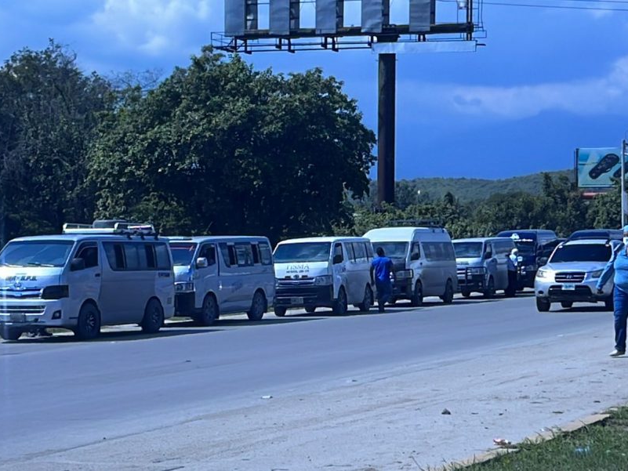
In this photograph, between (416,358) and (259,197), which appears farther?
(259,197)

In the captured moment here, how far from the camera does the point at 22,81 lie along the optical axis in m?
56.8

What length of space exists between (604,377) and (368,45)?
34.7 m

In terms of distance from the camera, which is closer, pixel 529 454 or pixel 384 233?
pixel 529 454

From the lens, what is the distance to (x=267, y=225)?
142 feet

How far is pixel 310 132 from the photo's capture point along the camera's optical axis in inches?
1635

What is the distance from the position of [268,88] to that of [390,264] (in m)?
14.3

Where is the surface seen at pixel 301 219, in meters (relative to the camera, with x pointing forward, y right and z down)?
(43.26, -0.47, -0.59)

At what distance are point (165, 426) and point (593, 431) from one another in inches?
158

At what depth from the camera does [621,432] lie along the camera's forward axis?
9496 mm

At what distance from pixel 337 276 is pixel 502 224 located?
44.0 metres

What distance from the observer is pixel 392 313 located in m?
29.7

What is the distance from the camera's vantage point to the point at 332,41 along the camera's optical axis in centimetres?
4706

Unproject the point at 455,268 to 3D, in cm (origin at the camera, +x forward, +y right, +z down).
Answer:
(3646, 450, 104)

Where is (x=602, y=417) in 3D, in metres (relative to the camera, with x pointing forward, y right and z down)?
(10.28, 2.59, 1.63)

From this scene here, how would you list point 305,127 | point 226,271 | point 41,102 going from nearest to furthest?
point 226,271 < point 305,127 < point 41,102

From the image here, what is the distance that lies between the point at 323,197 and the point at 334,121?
9.37 ft

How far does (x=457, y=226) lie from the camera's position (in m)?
54.8

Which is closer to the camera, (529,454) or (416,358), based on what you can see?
(529,454)

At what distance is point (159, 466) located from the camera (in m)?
8.96

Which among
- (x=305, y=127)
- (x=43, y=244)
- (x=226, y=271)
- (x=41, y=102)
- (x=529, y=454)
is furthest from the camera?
(x=41, y=102)

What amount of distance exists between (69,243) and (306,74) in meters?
23.2

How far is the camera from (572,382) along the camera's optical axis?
526 inches
